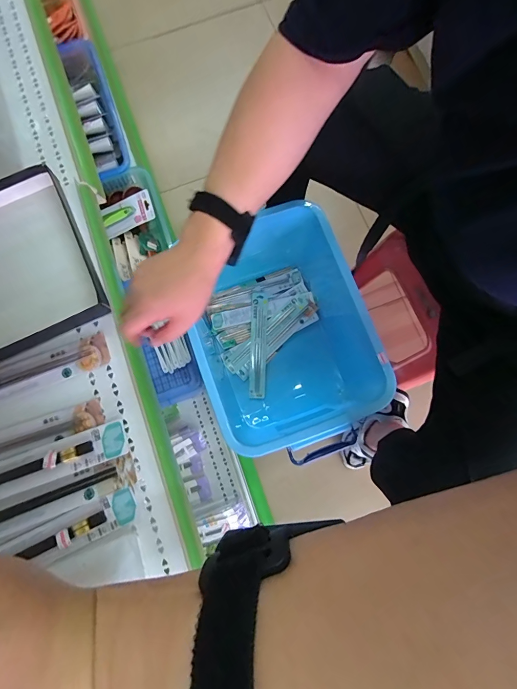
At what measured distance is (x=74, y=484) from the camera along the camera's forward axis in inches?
16.69

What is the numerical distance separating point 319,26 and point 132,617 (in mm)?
438

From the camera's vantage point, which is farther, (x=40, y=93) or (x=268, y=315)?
(x=268, y=315)

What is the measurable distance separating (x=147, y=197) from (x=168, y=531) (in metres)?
0.73

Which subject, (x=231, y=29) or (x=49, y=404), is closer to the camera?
(x=49, y=404)

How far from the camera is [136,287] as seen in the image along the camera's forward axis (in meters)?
0.36

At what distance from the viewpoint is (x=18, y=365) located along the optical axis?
0.46m

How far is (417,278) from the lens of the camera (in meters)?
0.61

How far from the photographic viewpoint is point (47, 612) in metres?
0.12

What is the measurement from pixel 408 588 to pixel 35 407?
483 mm

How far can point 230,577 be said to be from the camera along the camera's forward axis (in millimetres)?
121

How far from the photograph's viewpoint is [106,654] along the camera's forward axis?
0.12 meters

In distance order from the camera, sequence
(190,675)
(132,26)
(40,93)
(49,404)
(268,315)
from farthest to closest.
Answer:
(132,26) > (268,315) > (40,93) > (49,404) > (190,675)

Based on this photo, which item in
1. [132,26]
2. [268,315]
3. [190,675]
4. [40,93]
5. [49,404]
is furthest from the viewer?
[132,26]

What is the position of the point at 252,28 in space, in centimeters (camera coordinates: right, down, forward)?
(-2.3, -123.0, 133.6)

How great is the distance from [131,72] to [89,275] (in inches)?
48.55

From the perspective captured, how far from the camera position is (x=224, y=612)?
0.370ft

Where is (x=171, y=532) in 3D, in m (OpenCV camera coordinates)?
(-0.104, 0.225, 0.409)

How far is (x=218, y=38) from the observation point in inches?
52.20

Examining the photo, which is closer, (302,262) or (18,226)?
(18,226)

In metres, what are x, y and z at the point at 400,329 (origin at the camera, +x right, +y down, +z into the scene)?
(0.429, -0.046, 1.038)

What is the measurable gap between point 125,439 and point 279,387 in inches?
24.42

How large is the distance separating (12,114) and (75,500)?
614 mm
